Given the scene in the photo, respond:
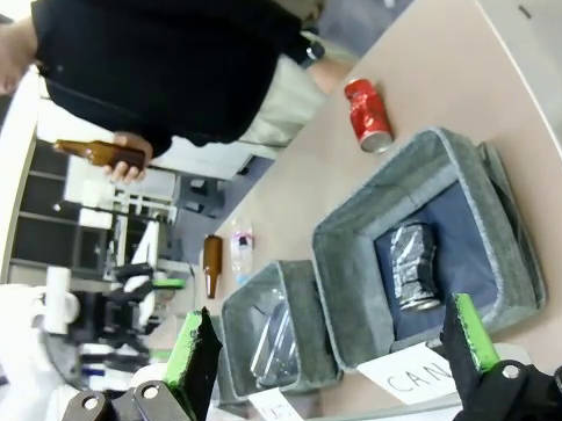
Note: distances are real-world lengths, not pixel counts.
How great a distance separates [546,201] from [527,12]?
130.9 cm

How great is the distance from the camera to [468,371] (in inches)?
4.16

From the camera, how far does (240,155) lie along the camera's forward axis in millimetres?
3408

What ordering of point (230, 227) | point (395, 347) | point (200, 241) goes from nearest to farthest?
point (395, 347) < point (230, 227) < point (200, 241)

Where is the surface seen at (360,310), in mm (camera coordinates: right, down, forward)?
(115, 147, 603)

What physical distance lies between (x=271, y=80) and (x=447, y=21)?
0.463 m

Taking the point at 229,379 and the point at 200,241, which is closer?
the point at 229,379

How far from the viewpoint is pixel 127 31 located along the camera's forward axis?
75.7 centimetres

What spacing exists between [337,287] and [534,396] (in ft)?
1.720

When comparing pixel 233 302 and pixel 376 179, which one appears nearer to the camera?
pixel 376 179

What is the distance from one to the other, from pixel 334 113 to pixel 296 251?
289mm

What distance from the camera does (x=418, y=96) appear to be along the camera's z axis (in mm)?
603

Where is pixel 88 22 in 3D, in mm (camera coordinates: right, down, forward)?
(-389, -371, 730)

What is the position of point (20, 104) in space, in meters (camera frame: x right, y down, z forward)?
(-3.844, -1.525, 5.269)

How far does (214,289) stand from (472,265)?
88.4 centimetres

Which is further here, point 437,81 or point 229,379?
point 229,379

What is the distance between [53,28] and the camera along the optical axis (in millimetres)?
730

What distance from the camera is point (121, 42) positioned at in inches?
30.18

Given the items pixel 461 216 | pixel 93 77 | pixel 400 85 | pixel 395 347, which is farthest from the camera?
pixel 93 77

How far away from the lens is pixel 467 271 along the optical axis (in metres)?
0.472

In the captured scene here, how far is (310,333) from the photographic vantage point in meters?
0.665

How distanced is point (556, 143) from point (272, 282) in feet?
1.871

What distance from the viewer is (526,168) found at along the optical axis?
42.2 cm
